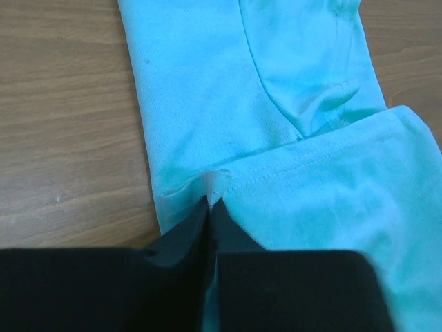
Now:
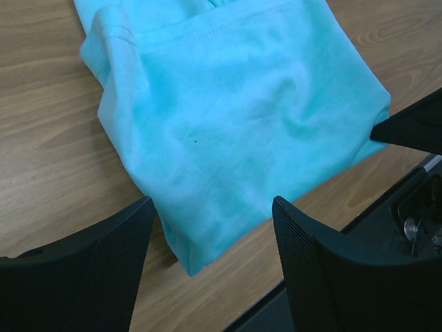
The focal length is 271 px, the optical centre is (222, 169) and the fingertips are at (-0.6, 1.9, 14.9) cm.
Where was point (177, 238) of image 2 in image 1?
out of view
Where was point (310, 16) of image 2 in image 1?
[414, 151]
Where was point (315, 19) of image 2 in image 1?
[420, 154]
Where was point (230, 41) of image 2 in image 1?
[318, 178]
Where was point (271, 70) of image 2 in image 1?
[362, 215]
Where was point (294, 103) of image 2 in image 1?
[388, 261]
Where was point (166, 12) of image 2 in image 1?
[242, 131]
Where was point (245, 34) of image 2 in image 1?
[336, 171]
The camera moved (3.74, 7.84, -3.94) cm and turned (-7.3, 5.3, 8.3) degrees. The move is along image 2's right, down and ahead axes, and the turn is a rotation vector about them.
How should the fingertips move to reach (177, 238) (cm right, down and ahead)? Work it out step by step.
In image 1: out of view, so can't triangulate
Estimated depth ≈ 18.2 cm
Right of the camera = (x - centre x) · depth / focal length = (177 - 222) · 18.2 / 271 = -3.0 cm
Down from the camera = (y - centre y) · depth / focal length = (238 - 169) · 18.2 / 271 = 4.6 cm
From the fingertips = (right, down, depth) - fingertips = (-3.0, 4.6, 18.2) - (-0.6, 1.9, 14.9) = (-2.4, 2.7, 3.3) cm
Between the fingers? no
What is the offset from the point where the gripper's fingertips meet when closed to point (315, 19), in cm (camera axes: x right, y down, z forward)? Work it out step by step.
In image 1: (420, 154)
Lens distortion: small
Without the rotation = (420, 154) rotated by (7.3, -5.3, -8.3) degrees = (381, 95)
Shift in y = 95 - 19 = 76 px
Pixels from centre = 95 - 169 = -74 px
Depth = (focal length · move down - pixels from centre · move ahead) / shift = (271 · 7.84 - (-74) · (-3.94)) / 76 = (2124.64 - 291.56) / 76 = 1833.08 / 76 = 24.1 cm
Right of the camera ≈ 8.3 cm
Down from the camera ≈ -13.5 cm
From the fingertips = (right, down, depth) - fingertips = (8.3, -13.5, 24.1) - (-0.6, 1.9, 14.9) = (8.9, -15.4, 9.2) cm
Between the fingers? no
